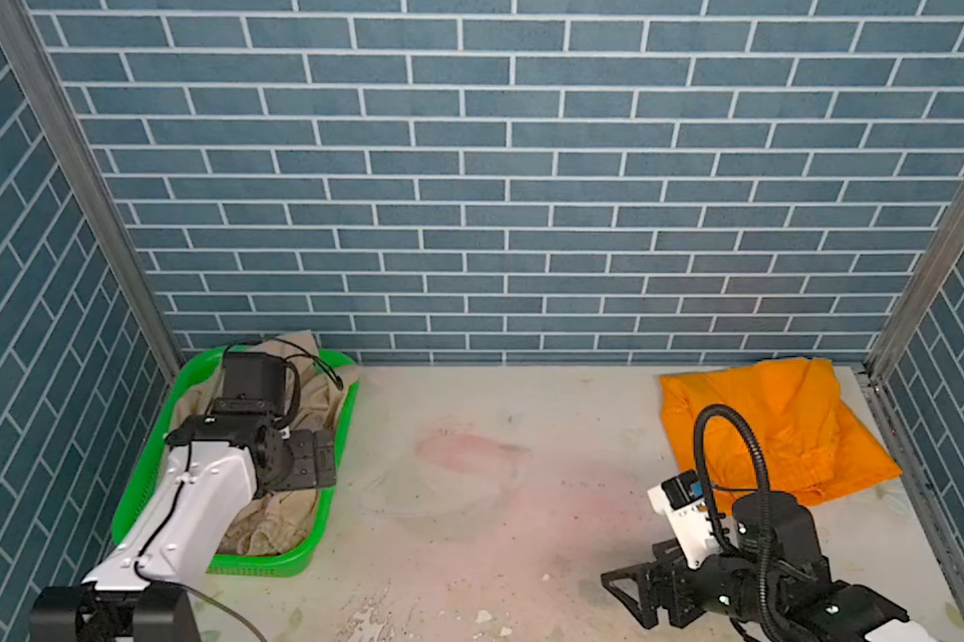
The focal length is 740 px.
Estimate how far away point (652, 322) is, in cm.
121.3
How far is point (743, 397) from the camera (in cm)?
116.3
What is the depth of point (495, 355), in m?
1.279
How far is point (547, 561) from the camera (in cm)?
101.3
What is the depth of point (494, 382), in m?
1.236
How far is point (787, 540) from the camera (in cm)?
62.6
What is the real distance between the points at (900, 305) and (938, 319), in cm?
6.9
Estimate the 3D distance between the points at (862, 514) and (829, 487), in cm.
6.4
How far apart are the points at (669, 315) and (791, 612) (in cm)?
66.4
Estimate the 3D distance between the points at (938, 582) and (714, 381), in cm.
42.8
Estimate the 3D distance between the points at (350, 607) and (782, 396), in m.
0.728
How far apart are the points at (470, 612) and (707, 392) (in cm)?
51.7
